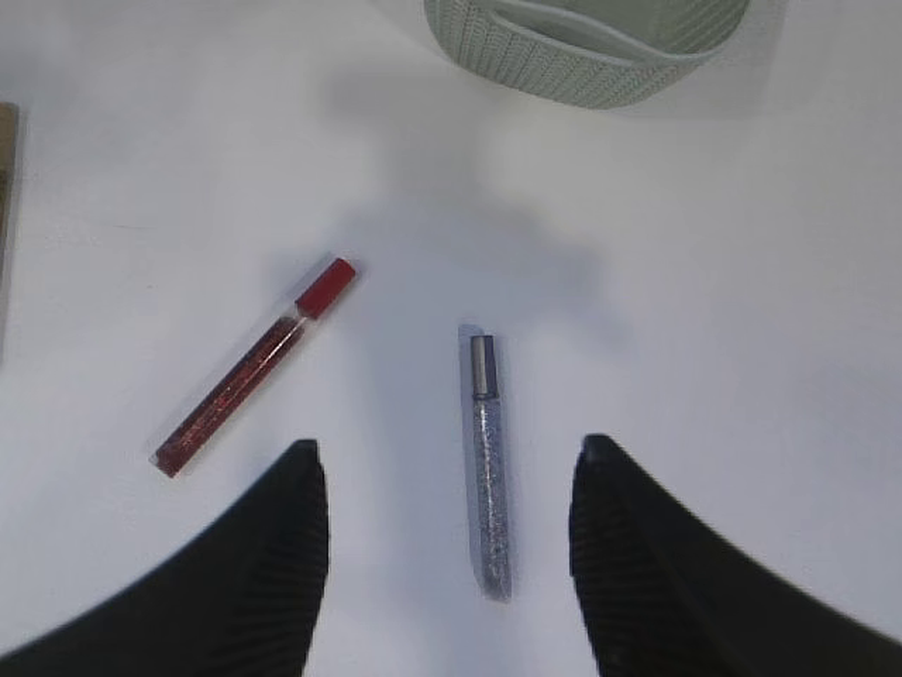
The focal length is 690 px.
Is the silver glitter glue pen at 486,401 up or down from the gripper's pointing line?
down

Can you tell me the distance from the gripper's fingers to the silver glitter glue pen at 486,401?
228 millimeters

